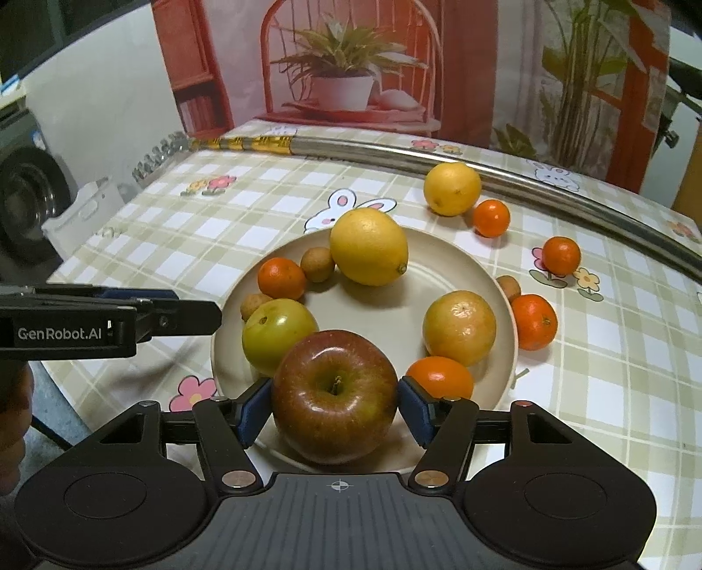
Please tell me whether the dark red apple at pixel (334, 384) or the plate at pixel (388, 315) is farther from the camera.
plate
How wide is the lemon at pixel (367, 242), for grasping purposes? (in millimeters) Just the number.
54
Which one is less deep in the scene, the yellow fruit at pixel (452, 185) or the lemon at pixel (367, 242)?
lemon
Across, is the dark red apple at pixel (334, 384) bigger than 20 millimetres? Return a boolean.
true
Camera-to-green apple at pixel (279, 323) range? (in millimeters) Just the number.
182
